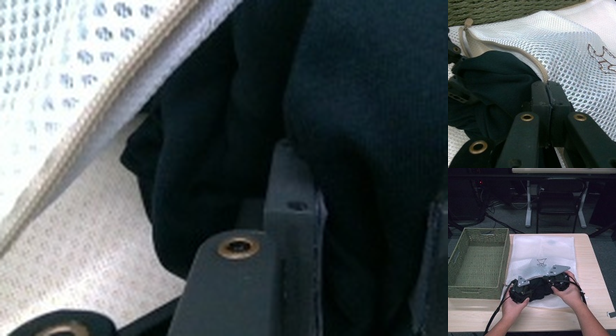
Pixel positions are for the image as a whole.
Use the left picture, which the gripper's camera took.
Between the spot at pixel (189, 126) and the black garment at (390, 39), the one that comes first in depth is the black garment at (390, 39).
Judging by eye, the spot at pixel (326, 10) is 7.9 cm from the camera.
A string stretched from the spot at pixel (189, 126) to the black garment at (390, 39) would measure 4.9 cm.
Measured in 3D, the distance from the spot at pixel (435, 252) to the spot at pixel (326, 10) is 4.4 cm.
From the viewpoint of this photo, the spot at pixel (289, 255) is 8.1 cm away.
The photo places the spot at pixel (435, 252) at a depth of 7.6 cm.
